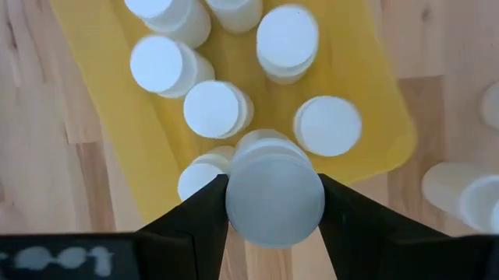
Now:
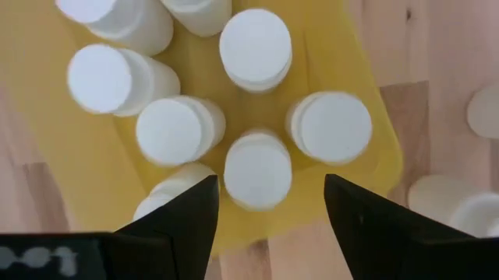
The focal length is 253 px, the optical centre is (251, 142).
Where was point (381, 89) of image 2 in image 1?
[399, 80]
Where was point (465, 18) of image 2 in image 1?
[480, 16]
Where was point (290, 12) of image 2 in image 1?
[315, 11]
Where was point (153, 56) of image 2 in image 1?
[195, 48]
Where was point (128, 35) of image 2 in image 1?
[177, 29]
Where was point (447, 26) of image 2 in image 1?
[462, 24]
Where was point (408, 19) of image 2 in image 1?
[424, 17]
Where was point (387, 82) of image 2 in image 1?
[404, 75]
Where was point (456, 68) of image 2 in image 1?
[470, 64]
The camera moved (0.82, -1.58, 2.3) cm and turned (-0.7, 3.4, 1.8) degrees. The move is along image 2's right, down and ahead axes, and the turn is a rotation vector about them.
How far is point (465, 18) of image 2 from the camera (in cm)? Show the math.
Same point in image 1: (480, 16)
Lens distortion: small
Corrected for the turn = (480, 16) rotated by (0.7, -3.4, -1.8) degrees = (451, 12)
Parallax in x = 451 - 465 = -14 px
Pixels from centre = 451 - 251 = 200 px
Depth = (focal length * move right - pixels from centre * move ahead) / parallax = (253 * 0.82 - 200 * 2.3) / (-14) = (207.46 - 460) / (-14) = -252.54 / (-14) = 18.0 cm
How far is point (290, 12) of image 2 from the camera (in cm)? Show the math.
Same point in image 1: (315, 11)
Lens distortion: small
Corrected for the turn = (315, 11) rotated by (0.7, -3.4, -1.8) degrees = (295, 7)
Parallax in x = 295 - 290 = 5 px, too small to triangulate
Depth by eye ≈ 19.0 cm
